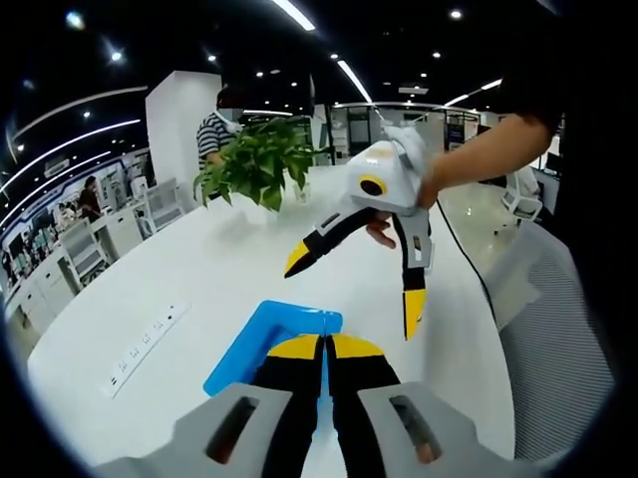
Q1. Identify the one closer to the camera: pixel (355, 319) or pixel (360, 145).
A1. pixel (355, 319)

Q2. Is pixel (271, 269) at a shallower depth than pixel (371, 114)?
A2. yes

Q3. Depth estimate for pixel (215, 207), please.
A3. 1.0 m

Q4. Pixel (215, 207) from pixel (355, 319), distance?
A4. 1.0 m

